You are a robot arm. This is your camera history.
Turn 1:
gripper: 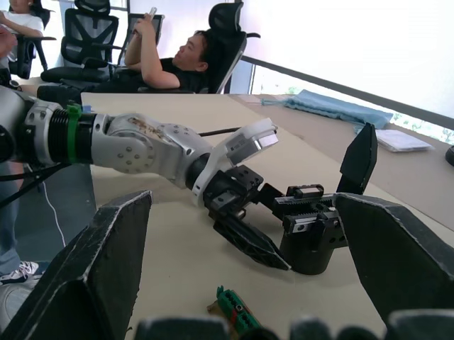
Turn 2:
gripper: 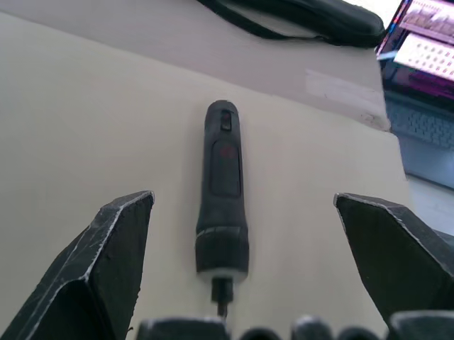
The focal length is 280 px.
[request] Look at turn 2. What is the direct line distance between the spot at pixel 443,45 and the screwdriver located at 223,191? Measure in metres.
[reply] approx. 0.800 m
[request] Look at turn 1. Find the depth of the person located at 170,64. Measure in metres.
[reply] approx. 1.353 m
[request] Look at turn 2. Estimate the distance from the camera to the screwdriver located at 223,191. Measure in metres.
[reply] approx. 0.193 m
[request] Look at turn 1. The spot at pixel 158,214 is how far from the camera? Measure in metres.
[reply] approx. 0.297 m
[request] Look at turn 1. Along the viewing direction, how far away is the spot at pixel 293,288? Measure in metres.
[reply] approx. 0.233 m
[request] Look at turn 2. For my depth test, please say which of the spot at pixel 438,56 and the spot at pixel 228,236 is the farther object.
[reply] the spot at pixel 438,56
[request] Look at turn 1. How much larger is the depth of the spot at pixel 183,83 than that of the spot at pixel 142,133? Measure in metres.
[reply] approx. 0.914 m
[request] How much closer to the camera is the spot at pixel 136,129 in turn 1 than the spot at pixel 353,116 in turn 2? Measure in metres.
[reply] 0.063 m
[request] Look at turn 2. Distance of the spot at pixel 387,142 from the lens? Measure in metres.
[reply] approx. 0.331 m
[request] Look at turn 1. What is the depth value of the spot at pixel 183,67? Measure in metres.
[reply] approx. 1.311 m
